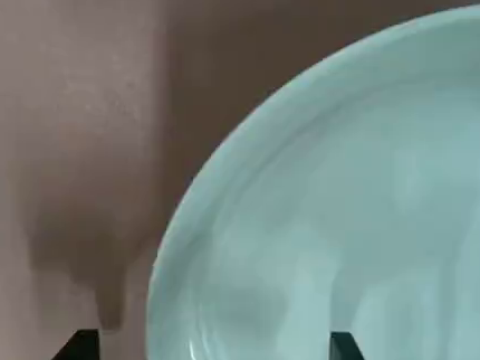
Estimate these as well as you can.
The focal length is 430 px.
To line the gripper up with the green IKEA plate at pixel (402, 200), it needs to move 6.3 centimetres to the right.
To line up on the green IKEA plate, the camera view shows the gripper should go up.
